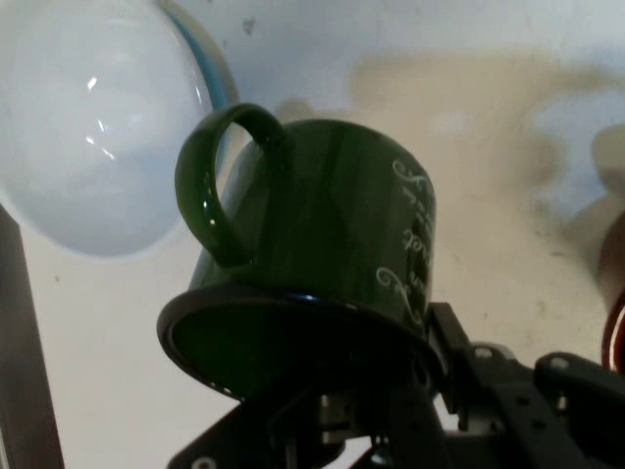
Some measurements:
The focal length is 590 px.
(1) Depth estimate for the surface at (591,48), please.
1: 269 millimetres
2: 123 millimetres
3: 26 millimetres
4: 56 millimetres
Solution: 1
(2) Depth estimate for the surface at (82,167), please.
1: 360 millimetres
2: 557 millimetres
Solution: 1
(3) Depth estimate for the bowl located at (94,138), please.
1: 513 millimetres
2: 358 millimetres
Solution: 2
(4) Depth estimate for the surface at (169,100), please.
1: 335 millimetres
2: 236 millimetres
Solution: 1
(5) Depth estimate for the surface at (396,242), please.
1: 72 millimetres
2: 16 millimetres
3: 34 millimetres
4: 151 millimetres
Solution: 4
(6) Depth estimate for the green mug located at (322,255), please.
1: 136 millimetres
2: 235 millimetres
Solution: 1
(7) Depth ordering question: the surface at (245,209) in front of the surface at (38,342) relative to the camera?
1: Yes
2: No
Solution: 1
